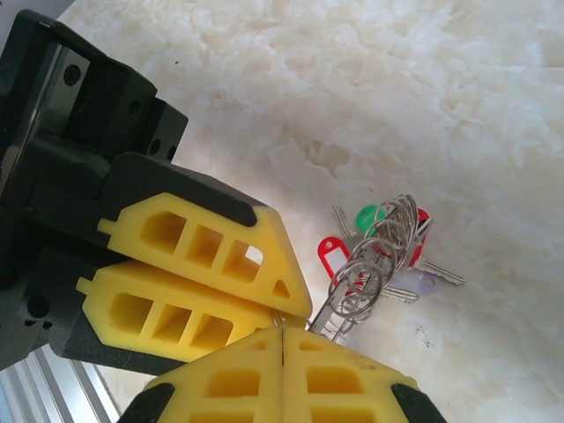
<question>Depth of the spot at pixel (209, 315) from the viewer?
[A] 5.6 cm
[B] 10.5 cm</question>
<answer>B</answer>
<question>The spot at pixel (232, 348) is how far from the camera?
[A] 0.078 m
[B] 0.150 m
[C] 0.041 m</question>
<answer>A</answer>
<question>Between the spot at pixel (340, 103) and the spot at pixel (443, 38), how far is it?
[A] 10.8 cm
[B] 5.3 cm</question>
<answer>A</answer>
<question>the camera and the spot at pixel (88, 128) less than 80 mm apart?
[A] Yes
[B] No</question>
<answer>B</answer>
